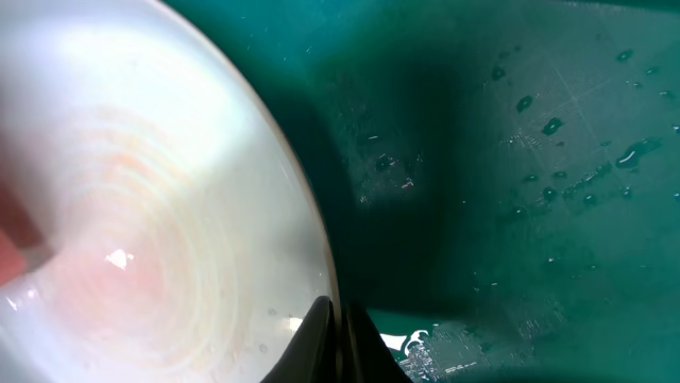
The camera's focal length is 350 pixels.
point (x=578, y=109)/point (x=83, y=145) farther from lens: Point (x=83, y=145)
sensor-to-tray floor at (x=553, y=160) distance: 84 mm
nearer to lens (point (x=679, y=182) / point (x=29, y=335)): Point (x=679, y=182)
depth at point (x=514, y=211): 88 mm
depth reading for point (x=662, y=67): 74 mm
camera range to point (x=338, y=110): 96 mm
